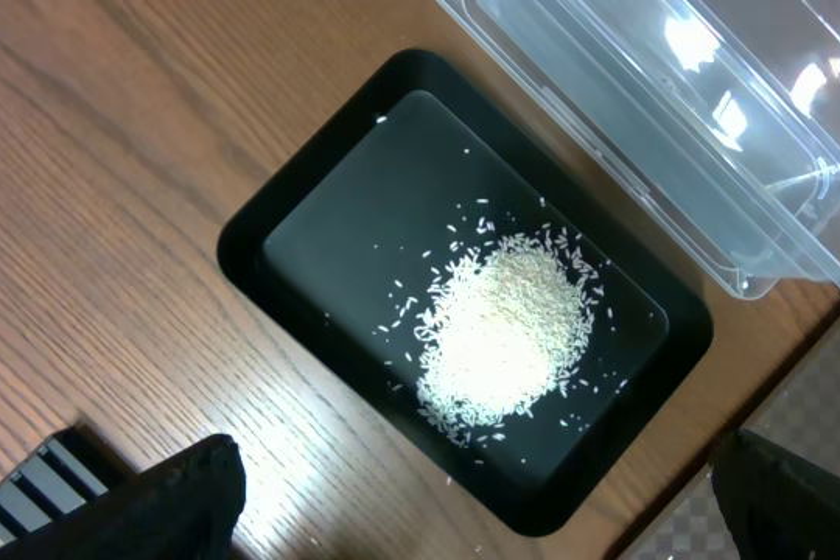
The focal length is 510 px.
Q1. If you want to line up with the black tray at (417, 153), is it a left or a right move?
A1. left

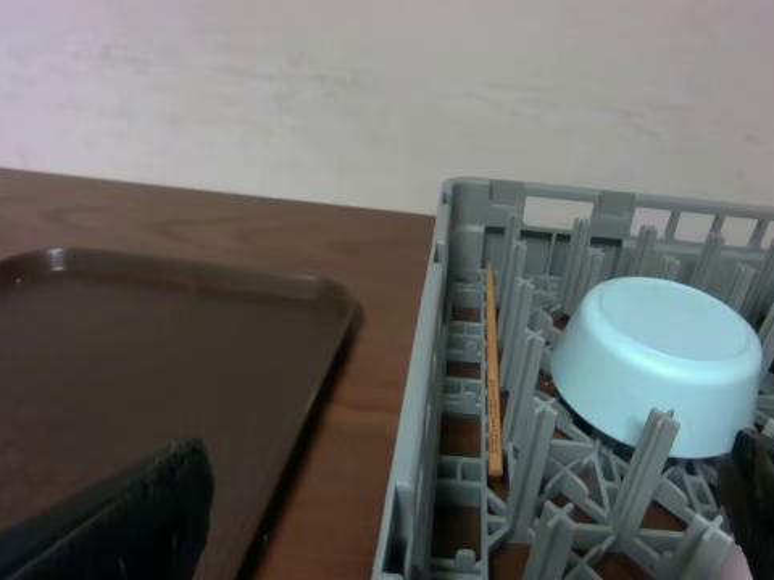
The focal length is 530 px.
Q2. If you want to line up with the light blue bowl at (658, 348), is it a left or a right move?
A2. right

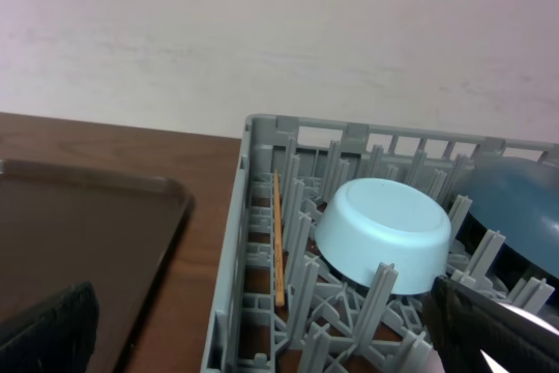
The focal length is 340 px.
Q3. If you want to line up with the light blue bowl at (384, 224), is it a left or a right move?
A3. right

